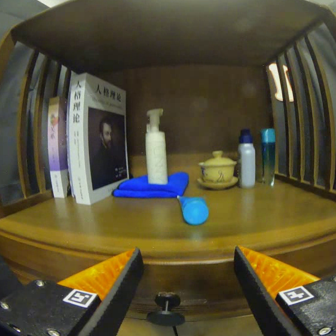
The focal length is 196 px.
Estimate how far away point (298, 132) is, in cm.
35.7
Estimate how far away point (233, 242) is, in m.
0.177
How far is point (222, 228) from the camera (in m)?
0.212
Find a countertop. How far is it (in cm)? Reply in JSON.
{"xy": [131, 226], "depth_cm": 22.6}
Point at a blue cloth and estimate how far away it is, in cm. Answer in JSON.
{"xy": [150, 186], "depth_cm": 36.5}
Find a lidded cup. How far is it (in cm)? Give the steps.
Position in the image: (217, 170)
Opposite edges: (201, 170), (234, 170)
Size in pixels = 234 − 201 = 33 px
True size ≈ 6.9 cm
Depth = focal length × true size ÷ size in pixels = 196 × 6.9 ÷ 33 = 41.0 cm
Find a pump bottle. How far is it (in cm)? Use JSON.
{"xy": [156, 148], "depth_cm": 40.5}
